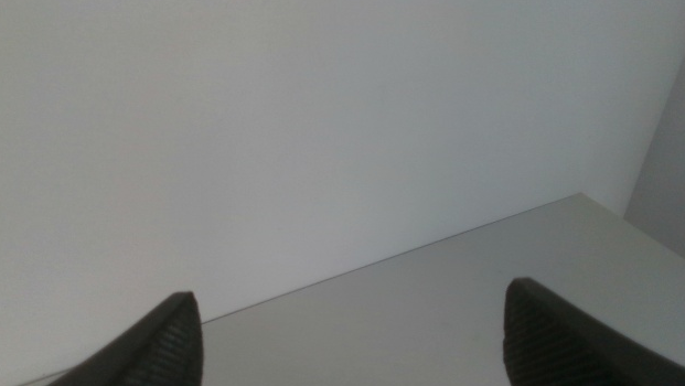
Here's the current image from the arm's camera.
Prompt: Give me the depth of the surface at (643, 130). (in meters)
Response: 0.859 m

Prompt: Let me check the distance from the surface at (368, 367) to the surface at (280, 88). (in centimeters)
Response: 33.3 cm

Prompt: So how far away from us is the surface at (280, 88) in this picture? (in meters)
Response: 0.519 m

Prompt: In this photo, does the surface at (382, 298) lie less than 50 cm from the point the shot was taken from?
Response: No

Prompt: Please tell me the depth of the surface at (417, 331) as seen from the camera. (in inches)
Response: 24.8 in

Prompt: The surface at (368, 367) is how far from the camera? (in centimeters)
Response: 58.5 cm

